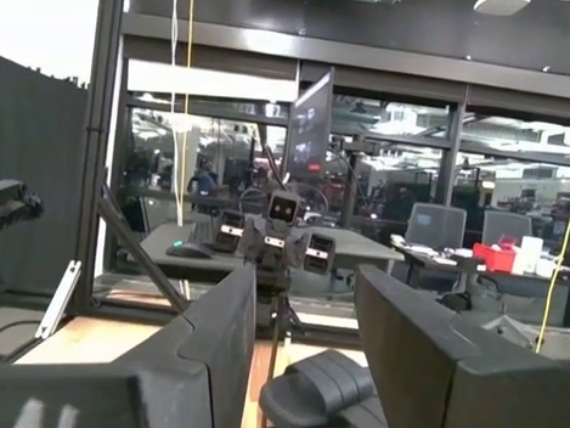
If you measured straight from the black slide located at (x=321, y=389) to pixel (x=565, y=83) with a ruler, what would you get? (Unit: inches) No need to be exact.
175
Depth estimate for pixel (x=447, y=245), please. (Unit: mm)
3496
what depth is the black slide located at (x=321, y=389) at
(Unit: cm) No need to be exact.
43
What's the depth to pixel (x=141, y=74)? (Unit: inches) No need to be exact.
145
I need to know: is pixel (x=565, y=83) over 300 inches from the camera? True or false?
False.
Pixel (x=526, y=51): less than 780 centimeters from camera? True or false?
True.
